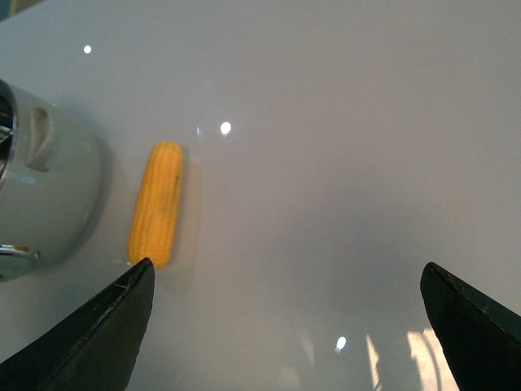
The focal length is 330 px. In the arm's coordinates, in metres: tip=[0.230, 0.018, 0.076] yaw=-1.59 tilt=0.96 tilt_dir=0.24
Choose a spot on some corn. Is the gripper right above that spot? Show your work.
Corn: at (157, 204)
Spot straight below the gripper: (355, 314)
Error right in the image: about -0.207 m
Error up in the image: about 0.119 m
Image right, in the arm's axes = (cos(yaw), sin(yaw)) = (cos(-1.59), sin(-1.59)) = (-0.019, -1.000)
Image up, in the arm's axes = (-sin(yaw), cos(yaw)) = (1.000, -0.019)
Move = error right * image right + error up * image up = -0.207 * (-0.019, -1.000) + 0.119 * (1.000, -0.019) = (0.123, 0.205) m
Goal = tip + move = (0.230, 0.018) + (0.123, 0.205) = (0.353, 0.223) m
Distance to move = sqrt(0.123^2 + 0.205^2) = 0.239 m
Lined up (within 0.02 m)? 0.239 >= 0.02, so no
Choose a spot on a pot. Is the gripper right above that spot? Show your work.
Pot: at (65, 187)
Spot straight below the gripper: (355, 314)
Error right in the image: about -0.317 m
Error up in the image: about 0.139 m
Image right, in the arm's axes = (cos(yaw), sin(yaw)) = (cos(-1.59), sin(-1.59)) = (-0.019, -1.000)
Image up, in the arm's axes = (-sin(yaw), cos(yaw)) = (1.000, -0.019)
Move = error right * image right + error up * image up = -0.317 * (-0.019, -1.000) + 0.139 * (1.000, -0.019) = (0.145, 0.314) m
Goal = tip + move = (0.230, 0.018) + (0.145, 0.314) = (0.375, 0.332) m
Distance to move = sqrt(0.145^2 + 0.314^2) = 0.346 m
Lined up (within 0.02 m)? 0.346 >= 0.02, so no
